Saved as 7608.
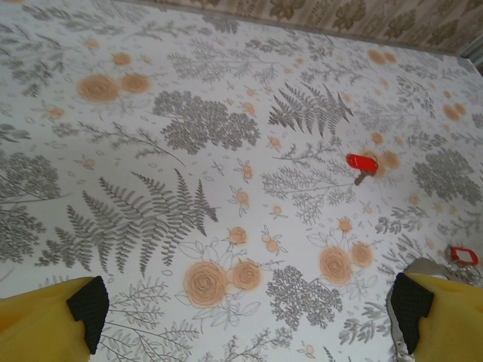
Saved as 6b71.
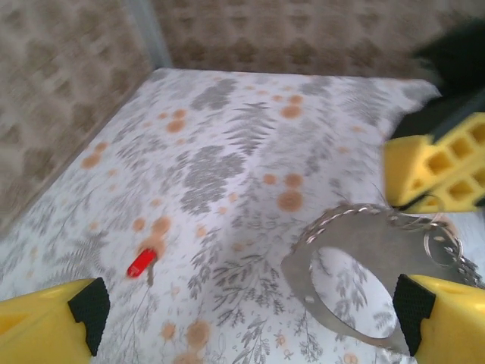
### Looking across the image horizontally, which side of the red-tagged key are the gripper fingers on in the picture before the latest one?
left

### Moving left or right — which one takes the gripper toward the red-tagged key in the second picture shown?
left

